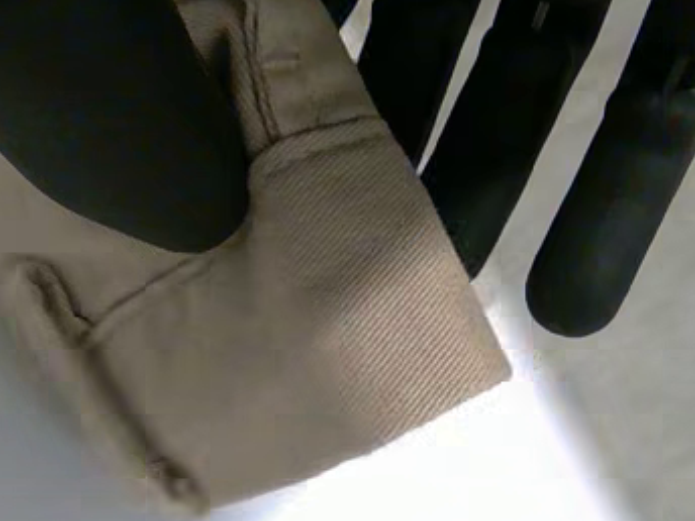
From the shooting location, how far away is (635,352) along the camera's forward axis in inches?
21.69

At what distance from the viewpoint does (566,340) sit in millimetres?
570

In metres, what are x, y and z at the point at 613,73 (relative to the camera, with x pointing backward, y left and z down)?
(-0.548, -0.179, -0.125)

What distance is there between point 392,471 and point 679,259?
30.9 centimetres

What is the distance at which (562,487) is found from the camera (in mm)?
497

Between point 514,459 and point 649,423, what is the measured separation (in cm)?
15.1

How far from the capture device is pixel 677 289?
1.765 ft

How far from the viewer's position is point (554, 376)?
0.57m

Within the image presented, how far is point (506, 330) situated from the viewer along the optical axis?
581 mm

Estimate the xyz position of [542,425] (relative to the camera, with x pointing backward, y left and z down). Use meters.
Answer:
(-0.537, -0.132, 0.112)

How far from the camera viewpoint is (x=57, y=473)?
18.7 centimetres

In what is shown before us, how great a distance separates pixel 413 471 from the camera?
0.34 m

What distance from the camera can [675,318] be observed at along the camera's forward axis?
0.54 metres

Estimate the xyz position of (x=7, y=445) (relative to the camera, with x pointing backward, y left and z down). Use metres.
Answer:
(-0.180, 0.079, 0.043)
